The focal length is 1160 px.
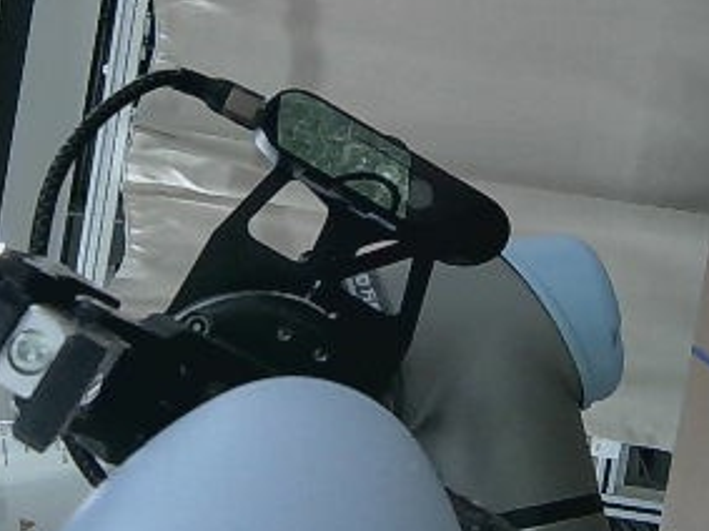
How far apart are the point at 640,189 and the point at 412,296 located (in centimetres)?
160.2

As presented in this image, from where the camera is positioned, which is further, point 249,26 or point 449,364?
point 249,26

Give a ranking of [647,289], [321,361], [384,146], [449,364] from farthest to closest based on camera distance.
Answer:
[647,289] → [449,364] → [384,146] → [321,361]

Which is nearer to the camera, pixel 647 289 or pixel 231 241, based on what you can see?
pixel 231 241

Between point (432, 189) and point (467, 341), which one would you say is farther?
point (467, 341)

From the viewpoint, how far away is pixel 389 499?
157 mm

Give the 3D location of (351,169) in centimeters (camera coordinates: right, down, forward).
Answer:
(-0.1, -3.1, 36.4)

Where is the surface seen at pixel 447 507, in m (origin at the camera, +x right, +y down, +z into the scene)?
(0.014, 0.036, 0.174)

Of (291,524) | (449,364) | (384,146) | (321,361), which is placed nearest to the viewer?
(291,524)

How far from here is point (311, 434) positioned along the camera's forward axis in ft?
0.546

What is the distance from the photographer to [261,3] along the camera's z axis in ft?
6.194

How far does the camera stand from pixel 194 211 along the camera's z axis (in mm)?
1935

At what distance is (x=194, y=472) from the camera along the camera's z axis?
152 mm

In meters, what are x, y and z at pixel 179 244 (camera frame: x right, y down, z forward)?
(-0.292, -0.037, 1.942)

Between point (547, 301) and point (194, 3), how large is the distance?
5.007 ft

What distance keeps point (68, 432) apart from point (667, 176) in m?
1.771

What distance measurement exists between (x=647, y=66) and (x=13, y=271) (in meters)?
1.760

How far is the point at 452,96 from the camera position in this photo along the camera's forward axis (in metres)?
1.900

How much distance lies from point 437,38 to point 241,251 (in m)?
1.568

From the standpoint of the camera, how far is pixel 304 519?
0.142 m

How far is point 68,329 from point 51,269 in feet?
0.098

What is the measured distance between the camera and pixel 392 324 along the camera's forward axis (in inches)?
15.14

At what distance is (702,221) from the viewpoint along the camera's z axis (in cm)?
187.6
